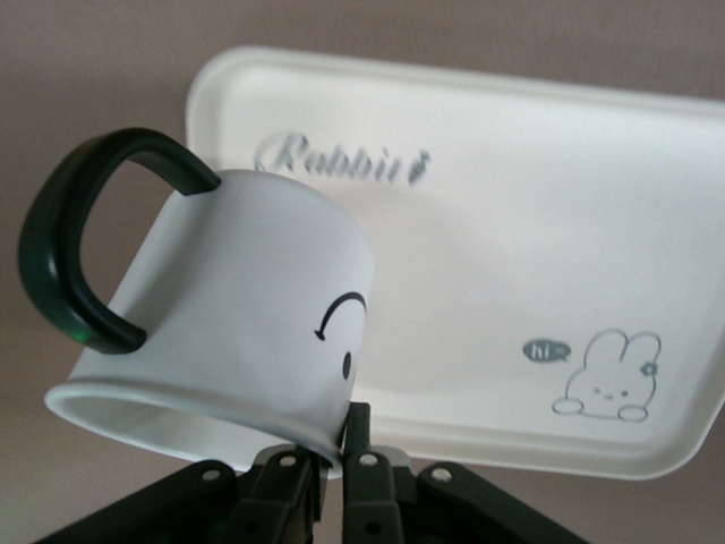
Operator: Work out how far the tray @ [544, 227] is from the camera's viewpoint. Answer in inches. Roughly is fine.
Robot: Around 9 in.
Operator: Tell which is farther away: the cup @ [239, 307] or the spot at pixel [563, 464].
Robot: The spot at pixel [563, 464].
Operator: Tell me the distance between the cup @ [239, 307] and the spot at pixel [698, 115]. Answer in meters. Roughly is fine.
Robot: Around 0.22 m.
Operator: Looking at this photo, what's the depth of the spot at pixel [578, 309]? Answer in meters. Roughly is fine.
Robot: Around 0.24 m.
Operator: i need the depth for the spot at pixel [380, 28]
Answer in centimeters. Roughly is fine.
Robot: Around 20 cm.
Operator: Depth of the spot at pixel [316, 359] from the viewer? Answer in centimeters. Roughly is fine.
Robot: Around 13 cm.
